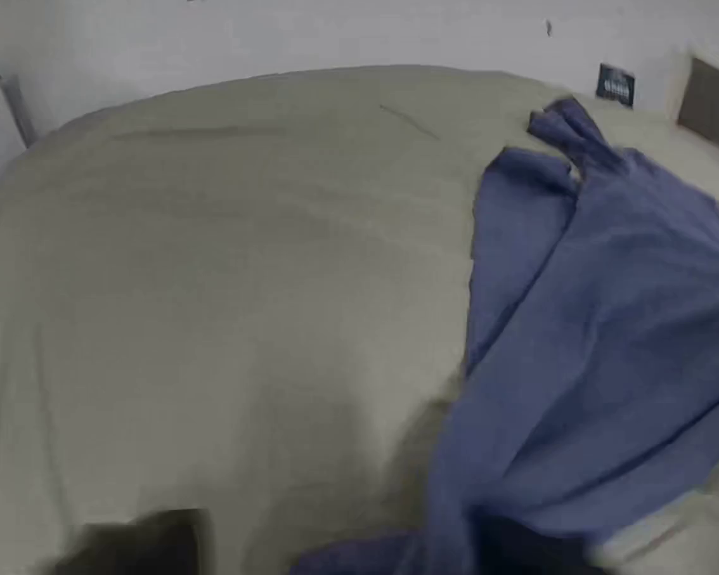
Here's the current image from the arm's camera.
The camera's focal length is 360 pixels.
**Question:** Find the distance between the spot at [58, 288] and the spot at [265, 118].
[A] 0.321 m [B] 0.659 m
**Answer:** [A]

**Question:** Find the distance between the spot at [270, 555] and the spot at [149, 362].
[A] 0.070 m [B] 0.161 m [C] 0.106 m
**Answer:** [C]

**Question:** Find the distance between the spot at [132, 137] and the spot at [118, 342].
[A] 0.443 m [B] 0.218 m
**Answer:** [A]

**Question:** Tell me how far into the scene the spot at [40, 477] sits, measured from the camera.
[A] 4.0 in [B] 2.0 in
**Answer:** [A]

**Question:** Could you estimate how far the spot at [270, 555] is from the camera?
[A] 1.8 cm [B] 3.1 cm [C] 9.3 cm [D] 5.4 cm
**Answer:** [C]

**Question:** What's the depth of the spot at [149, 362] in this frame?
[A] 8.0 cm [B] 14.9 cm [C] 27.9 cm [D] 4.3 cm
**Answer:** [B]

